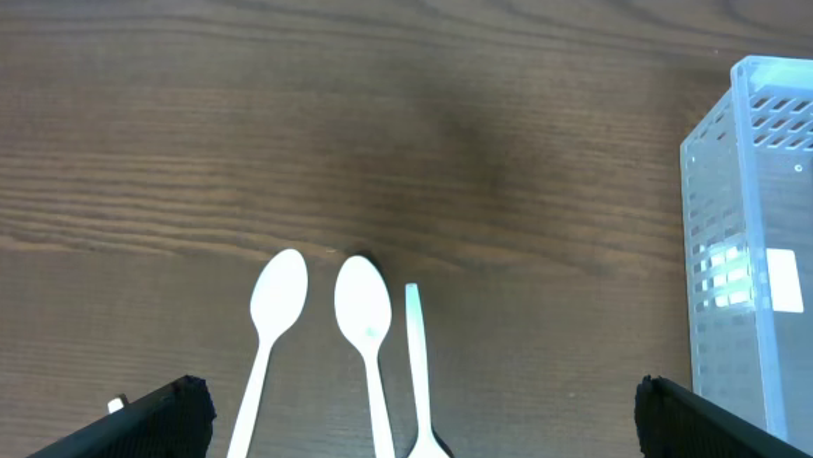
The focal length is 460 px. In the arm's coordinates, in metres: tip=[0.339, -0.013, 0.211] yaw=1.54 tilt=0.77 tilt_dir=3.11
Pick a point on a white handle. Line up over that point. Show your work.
White handle: pixel (385, 457)
Spot straight below the gripper: (415, 392)
Offset right in the image: about -0.018 m
Offset up in the image: about -0.041 m
Image right, in the arm's axes = (cos(yaw), sin(yaw)) = (cos(1.54), sin(1.54)) = (0.031, 1.000)
Image up, in the arm's axes = (-sin(yaw), cos(yaw)) = (-1.000, 0.031)
Move = offset right * image right + offset up * image up = -0.018 * (0.031, 1.000) + (-0.041) * (-1.000, 0.031) = (0.040, -0.019) m
Target = tip + move = (0.339, -0.013) + (0.040, -0.019) = (0.379, -0.032) m
Length of the move = sqrt(0.040^2 + (-0.019)^2) = 0.044 m
Lined up already (within 0.02 m)? 0.044 >= 0.02, so no
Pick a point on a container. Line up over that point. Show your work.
Container: pixel (771, 151)
Spot straight below the gripper: (415, 392)
Offset right in the image: about 0.272 m
Offset up in the image: about 0.176 m
Image right, in the arm's axes = (cos(yaw), sin(yaw)) = (cos(1.54), sin(1.54)) = (0.031, 1.000)
Image up, in the arm's axes = (-sin(yaw), cos(yaw)) = (-1.000, 0.031)
Move = offset right * image right + offset up * image up = 0.272 * (0.031, 1.000) + 0.176 * (-1.000, 0.031) = (-0.168, 0.277) m
Target = tip + move = (0.339, -0.013) + (-0.168, 0.277) = (0.171, 0.264) m
Length of the move = sqrt((-0.168)^2 + 0.277^2) = 0.324 m
Lined up already (within 0.02 m)? 0.324 >= 0.02, so no
